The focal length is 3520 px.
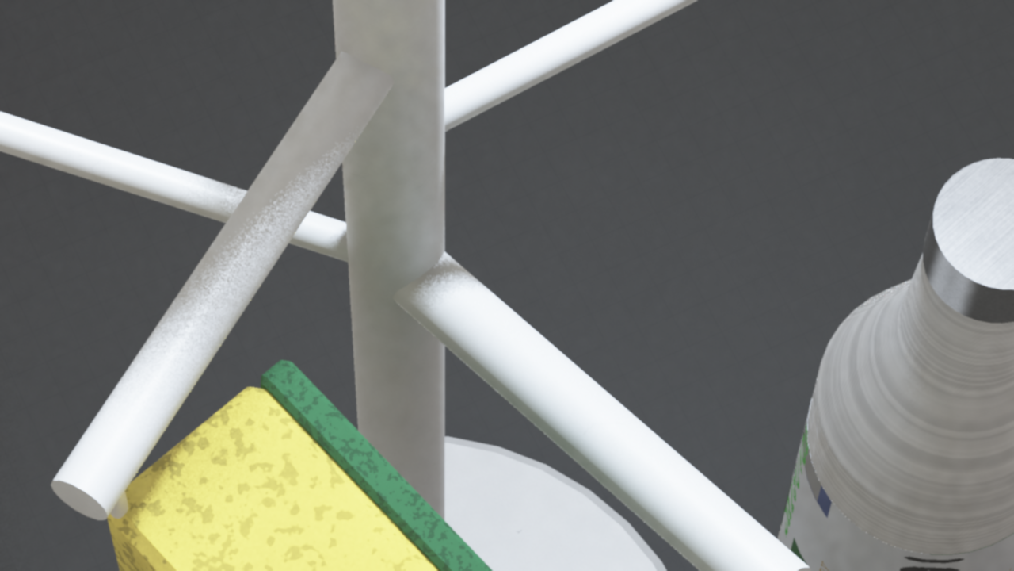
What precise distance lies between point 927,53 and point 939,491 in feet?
0.793

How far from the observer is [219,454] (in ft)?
1.839

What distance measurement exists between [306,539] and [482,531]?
0.373 m

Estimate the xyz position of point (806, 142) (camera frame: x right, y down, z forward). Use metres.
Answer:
(0.084, -0.040, 0.991)

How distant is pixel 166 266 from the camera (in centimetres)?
97.2

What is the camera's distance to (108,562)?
93.6cm

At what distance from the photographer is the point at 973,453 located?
30.74 inches

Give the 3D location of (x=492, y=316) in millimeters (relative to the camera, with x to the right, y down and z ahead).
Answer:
(-3, 6, 635)

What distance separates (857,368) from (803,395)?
0.169 m

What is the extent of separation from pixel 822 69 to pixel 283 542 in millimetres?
474

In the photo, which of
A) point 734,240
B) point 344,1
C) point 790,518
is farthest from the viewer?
point 734,240

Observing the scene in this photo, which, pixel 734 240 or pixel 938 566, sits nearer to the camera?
pixel 938 566

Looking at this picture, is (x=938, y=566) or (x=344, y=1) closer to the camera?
(x=344, y=1)

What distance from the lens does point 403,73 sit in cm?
56.8

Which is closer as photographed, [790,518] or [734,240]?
[790,518]

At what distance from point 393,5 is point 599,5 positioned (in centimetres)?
46.5

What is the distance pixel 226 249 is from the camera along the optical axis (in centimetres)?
54.9

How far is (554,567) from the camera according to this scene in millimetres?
922

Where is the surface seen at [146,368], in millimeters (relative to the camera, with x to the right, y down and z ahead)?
(-55, 13, 539)

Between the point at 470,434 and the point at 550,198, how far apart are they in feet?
0.245

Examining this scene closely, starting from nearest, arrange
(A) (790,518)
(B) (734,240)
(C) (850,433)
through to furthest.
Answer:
(C) (850,433)
(A) (790,518)
(B) (734,240)

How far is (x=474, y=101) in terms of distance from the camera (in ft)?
1.983

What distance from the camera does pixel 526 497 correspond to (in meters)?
0.930
